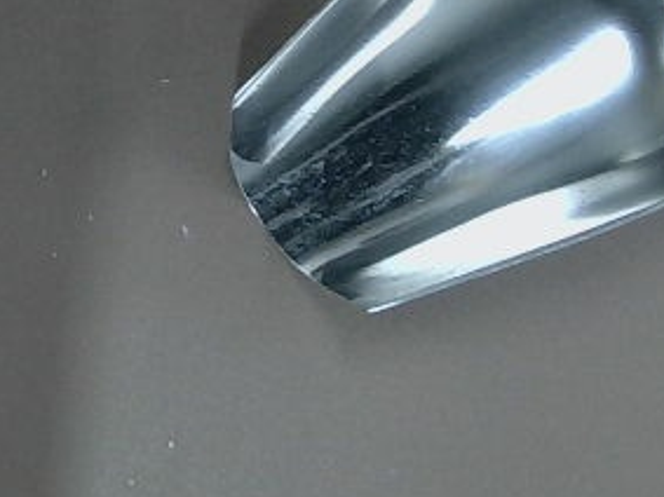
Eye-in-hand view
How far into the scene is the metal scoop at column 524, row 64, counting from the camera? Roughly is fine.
29 centimetres
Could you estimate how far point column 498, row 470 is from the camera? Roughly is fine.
33 centimetres
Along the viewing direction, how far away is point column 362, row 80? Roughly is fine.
29 centimetres
